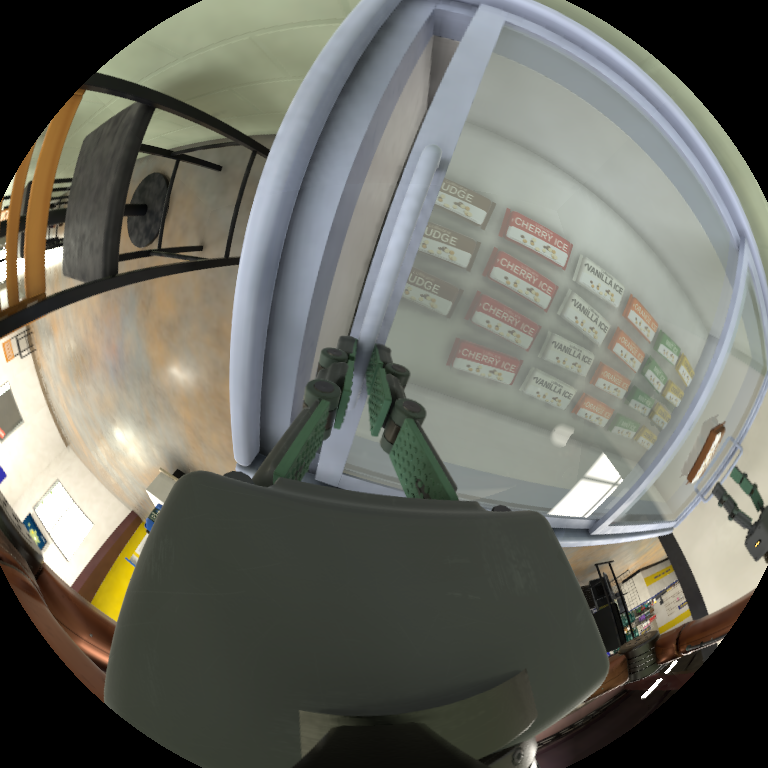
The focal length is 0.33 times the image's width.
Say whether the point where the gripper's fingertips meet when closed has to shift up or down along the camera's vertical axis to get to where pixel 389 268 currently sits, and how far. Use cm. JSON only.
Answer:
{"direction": "up", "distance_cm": 5.9}

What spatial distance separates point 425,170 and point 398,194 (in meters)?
0.044

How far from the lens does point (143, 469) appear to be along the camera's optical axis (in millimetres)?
1821

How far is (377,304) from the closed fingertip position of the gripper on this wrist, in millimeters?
43

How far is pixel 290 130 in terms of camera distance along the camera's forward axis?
0.366ft

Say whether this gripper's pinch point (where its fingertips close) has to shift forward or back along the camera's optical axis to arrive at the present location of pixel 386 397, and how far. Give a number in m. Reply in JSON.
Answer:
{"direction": "back", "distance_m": 0.049}

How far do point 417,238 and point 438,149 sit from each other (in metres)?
0.070

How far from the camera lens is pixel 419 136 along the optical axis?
5.03 inches

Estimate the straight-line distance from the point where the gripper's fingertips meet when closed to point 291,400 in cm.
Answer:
12.8

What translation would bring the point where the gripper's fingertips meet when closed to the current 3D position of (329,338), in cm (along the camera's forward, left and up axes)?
(17.5, 6.0, 5.2)

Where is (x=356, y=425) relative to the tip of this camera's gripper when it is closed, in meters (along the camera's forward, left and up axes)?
(0.079, 0.012, -0.052)

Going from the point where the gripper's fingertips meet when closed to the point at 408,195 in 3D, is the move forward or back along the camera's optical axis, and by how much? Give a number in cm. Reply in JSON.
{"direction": "back", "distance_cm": 4.6}

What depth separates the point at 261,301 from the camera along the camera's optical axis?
18.8 cm

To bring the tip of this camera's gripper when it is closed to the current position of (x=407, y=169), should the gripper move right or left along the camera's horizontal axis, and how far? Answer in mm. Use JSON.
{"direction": "right", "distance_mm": 32}

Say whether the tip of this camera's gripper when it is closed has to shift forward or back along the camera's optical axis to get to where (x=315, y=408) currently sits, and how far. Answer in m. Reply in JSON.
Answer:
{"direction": "back", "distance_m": 0.073}

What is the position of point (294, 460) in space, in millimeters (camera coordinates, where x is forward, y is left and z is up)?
(71, 27, -23)

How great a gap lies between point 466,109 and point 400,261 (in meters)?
0.155

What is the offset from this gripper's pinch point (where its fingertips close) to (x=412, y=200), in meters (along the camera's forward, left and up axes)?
(-0.046, -0.032, 0.097)

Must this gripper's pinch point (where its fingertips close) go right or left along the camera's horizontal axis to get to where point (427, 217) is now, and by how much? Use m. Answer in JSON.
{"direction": "right", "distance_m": 0.047}

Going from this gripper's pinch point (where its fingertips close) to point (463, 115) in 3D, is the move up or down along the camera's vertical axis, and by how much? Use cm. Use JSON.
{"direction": "up", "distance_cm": 19.8}
